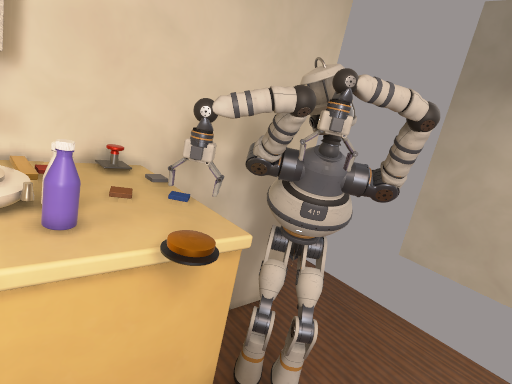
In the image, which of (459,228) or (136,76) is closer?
(136,76)

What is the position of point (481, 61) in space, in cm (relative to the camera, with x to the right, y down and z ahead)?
(198.7, -115.0, 301.5)

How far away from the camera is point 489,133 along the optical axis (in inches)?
117.33

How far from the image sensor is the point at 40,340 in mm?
638

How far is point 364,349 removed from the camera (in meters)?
1.933

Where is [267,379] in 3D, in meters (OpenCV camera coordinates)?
(0.053, 0.860, 1.570)

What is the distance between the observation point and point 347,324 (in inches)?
84.16

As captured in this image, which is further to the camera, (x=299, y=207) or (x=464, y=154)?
(x=464, y=154)

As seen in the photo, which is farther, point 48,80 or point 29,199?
point 48,80

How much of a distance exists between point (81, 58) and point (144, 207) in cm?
57.6

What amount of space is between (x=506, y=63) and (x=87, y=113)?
3288 millimetres

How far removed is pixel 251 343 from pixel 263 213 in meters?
0.762

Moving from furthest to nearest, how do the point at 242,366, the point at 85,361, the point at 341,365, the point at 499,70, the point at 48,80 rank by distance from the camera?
the point at 499,70 > the point at 341,365 > the point at 242,366 > the point at 48,80 > the point at 85,361

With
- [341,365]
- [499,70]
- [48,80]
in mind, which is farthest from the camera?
[499,70]

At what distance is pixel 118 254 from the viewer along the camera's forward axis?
0.658 meters

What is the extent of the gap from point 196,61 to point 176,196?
64.0 cm

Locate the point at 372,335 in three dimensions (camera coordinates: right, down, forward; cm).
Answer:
(70.8, 87.2, 208.0)

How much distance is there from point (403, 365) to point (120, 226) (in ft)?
5.861

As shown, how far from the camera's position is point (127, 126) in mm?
1281

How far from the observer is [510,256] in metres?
2.885

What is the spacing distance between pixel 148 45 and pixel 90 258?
89.8 centimetres

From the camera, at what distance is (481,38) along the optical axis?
301.2cm

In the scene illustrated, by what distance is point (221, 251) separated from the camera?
835 mm
